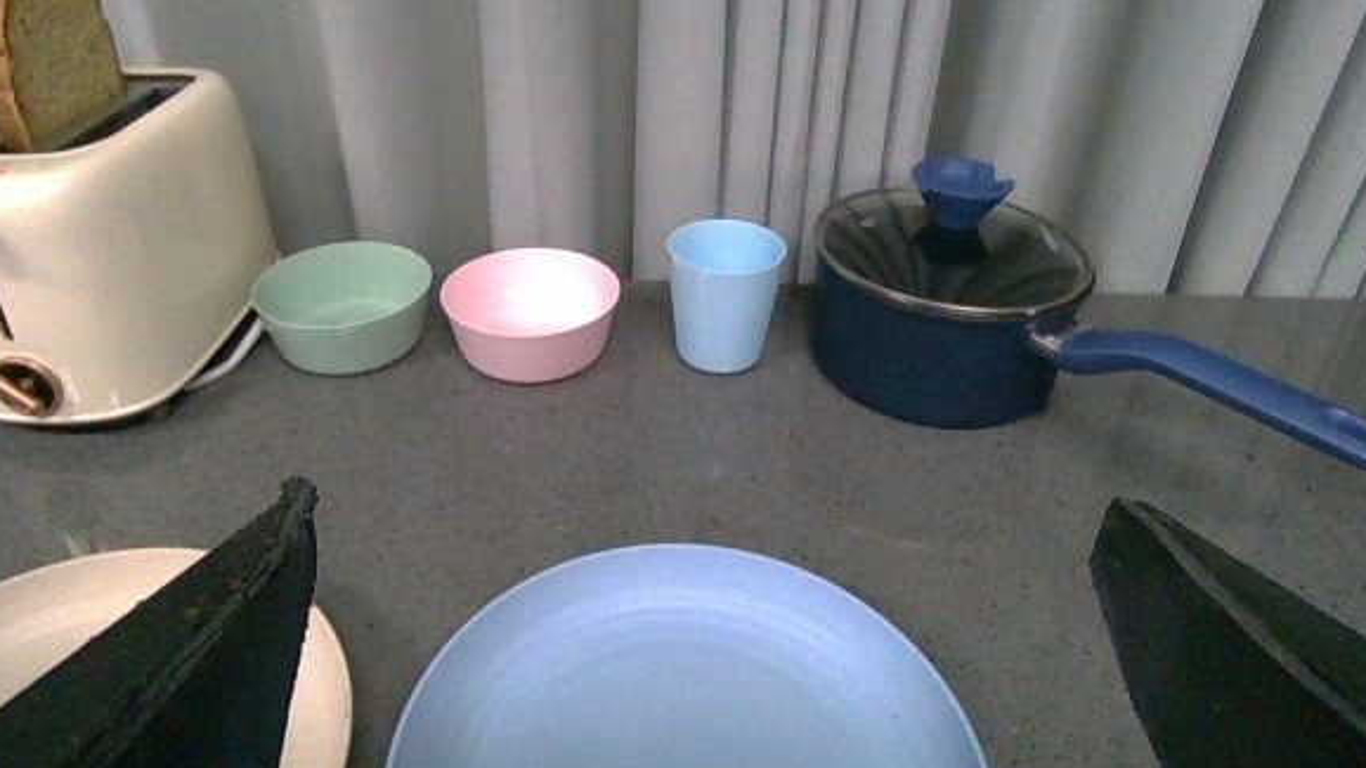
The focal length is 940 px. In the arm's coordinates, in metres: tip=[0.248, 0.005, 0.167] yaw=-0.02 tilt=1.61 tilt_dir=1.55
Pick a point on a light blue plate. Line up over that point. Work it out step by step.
Light blue plate: at (691, 714)
Spot straight below the gripper: below the picture
Error right in the picture ≈ 0.013 m
Error up in the picture ≈ 0.190 m
Picture right, in the arm's axes = (cos(yaw), sin(yaw)) = (cos(-0.02), sin(-0.02)) = (1.000, -0.020)
Picture up, in the arm's axes = (-sin(yaw), cos(yaw)) = (0.020, 1.000)
Move = error right · picture right + error up · picture up = 0.013 · (1.000, -0.020) + 0.190 · (0.020, 1.000) = (0.017, 0.190) m
Goal = tip + move = (0.248, 0.005) + (0.017, 0.190) = (0.265, 0.195) m
Length of the move = √(0.017² + 0.190²) = 0.191 m
Lined up to begin with (within 0.02 m)? 0.191 ≥ 0.02, so no
